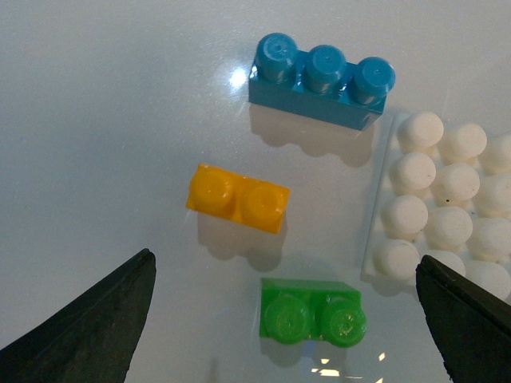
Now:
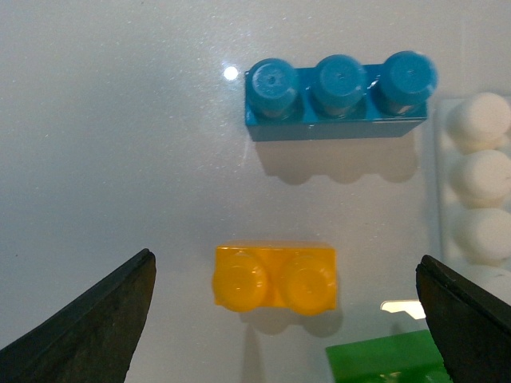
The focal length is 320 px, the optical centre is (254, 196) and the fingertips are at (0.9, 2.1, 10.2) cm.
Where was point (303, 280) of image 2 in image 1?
[260, 195]
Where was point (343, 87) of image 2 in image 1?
[328, 67]
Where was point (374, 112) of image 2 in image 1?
[346, 97]
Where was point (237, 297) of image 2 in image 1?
[206, 195]
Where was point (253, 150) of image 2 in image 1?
[247, 110]
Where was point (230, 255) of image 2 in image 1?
[210, 169]
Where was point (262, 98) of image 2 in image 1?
[267, 59]
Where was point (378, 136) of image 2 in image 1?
[345, 124]
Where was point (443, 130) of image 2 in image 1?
[394, 134]
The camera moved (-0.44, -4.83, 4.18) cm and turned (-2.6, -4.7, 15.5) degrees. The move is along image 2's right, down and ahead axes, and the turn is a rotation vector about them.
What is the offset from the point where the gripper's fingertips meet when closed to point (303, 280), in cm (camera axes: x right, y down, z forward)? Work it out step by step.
Same point in image 1: (260, 195)
Lens distortion: small
Corrected for the turn = (260, 195) rotated by (2.6, 4.7, -15.5) degrees = (284, 175)
Shift in y = 175 - 280 = -105 px
Pixels from centre = 175 - 196 = -21 px
Depth = (focal length * move down - pixels from centre * move ahead) / shift = (320 * (-4.83) - (-21) * 4.18) / (-105) = (-1545.6 - (-87.78)) / (-105) = -1457.82 / (-105) = 13.9 cm
Right of the camera = (x - centre x) * depth / focal length = (303 - 254) * 13.9 / 320 = 2.1 cm
Down from the camera = (y - centre y) * depth / focal length = (280 - 196) * 13.9 / 320 = 3.6 cm
Offset = (right, down, depth) - fingertips = (2.1, 3.6, 13.9) - (0.9, 2.1, 10.2) = (1.2, 1.5, 3.7) cm
Between the fingers? no
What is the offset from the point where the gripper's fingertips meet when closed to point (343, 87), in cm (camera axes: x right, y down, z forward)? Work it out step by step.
Same point in image 1: (328, 67)
Lens distortion: small
Corrected for the turn = (328, 67) rotated by (2.6, 4.7, -15.5) degrees = (317, 28)
Shift in y = 28 - 87 = -59 px
Pixels from centre = 28 - 196 = -168 px
Depth = (focal length * move down - pixels from centre * move ahead) / shift = (320 * (-4.83) - (-168) * 4.18) / (-59) = (-1545.6 - (-702.24)) / (-59) = -843.36 / (-59) = 14.3 cm
Right of the camera = (x - centre x) * depth / focal length = (343 - 254) * 14.3 / 320 = 4.0 cm
Down from the camera = (y - centre y) * depth / focal length = (87 - 196) * 14.3 / 320 = -4.9 cm
Offset = (right, down, depth) - fingertips = (4.0, -4.9, 14.3) - (0.9, 2.1, 10.2) = (3.1, -7.0, 4.1) cm
Between the fingers? no
